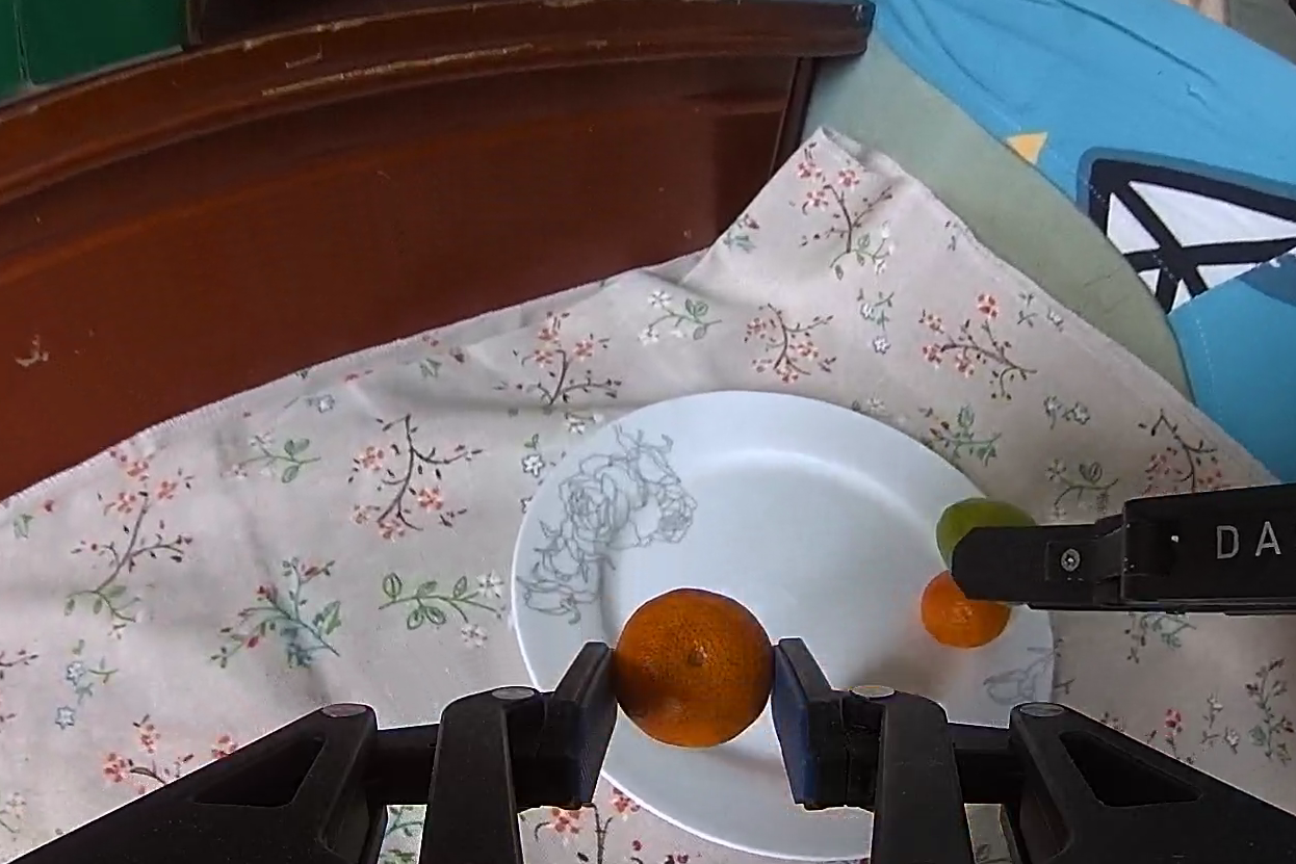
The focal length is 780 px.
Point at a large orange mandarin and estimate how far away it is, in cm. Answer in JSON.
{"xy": [692, 668], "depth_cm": 13.8}
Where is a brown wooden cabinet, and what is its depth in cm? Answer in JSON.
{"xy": [365, 192], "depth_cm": 27.4}
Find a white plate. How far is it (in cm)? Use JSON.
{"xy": [802, 482], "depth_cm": 33.1}
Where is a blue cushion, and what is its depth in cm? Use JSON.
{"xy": [1114, 99], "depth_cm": 25.9}
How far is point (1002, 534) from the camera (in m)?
0.179
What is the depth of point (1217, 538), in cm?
11.4
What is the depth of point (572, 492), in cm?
29.5
